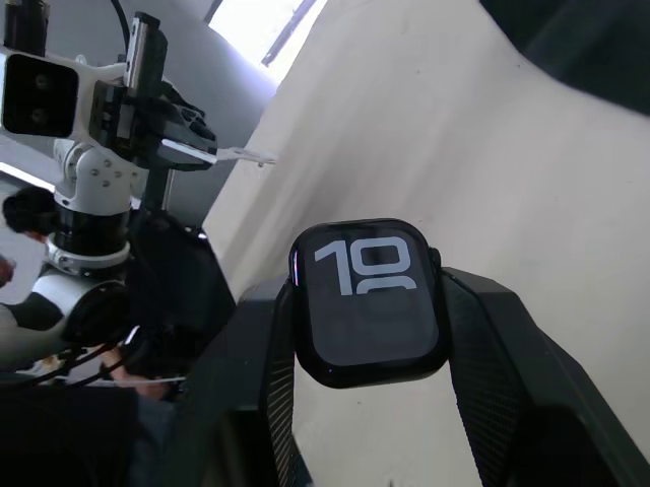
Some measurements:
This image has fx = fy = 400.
Judging by eye, pixel column 443, row 201 is 241 millimetres from the camera.
Judging by eye, pixel column 415, row 81 is 331 millimetres from the camera.
Judging by eye, pixel column 577, row 241 is 165 millimetres from the camera.
